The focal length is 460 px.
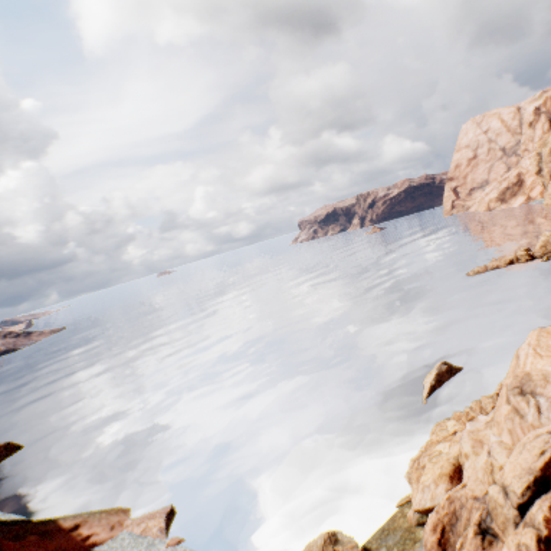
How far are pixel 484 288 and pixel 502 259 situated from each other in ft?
27.7

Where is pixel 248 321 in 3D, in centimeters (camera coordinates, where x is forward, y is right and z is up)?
(6782, -338, -636)

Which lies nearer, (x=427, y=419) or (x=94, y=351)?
(x=427, y=419)

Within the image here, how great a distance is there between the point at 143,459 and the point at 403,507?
19520 mm

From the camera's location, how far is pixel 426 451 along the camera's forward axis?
17.2 metres

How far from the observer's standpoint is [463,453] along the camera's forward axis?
14.6m

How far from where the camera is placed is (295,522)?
1988cm

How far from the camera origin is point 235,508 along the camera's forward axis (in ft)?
74.1

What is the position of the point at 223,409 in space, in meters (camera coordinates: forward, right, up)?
(36.02, -3.50, -9.77)

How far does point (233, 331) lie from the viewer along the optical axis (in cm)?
6398

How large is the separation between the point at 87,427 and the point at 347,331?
23989 mm

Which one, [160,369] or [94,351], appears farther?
[94,351]

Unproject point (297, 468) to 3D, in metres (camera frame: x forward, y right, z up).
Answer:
(23.97, 1.28, -9.56)

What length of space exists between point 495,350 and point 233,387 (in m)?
21.5

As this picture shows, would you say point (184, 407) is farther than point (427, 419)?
Yes

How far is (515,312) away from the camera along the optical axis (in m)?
34.0

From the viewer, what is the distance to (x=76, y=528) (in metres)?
23.9

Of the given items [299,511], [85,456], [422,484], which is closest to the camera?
[422,484]

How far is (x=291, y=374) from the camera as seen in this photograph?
38223 millimetres

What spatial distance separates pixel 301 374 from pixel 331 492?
54.1ft

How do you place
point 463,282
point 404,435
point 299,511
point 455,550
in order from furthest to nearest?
1. point 463,282
2. point 404,435
3. point 299,511
4. point 455,550

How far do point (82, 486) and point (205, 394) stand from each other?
11603 millimetres

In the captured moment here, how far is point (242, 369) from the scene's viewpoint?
4491 cm
